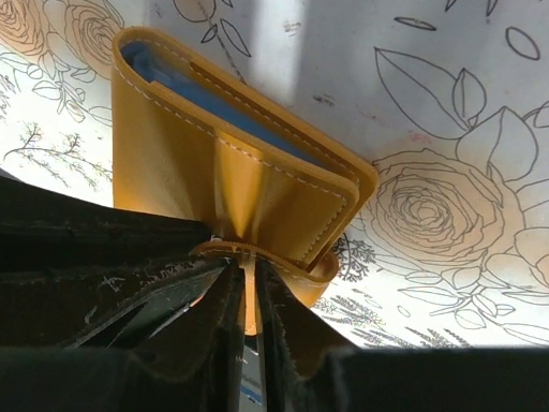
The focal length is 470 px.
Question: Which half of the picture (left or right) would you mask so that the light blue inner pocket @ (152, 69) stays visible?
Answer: Right.

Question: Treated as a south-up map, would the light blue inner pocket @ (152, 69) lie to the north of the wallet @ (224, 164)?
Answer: No.

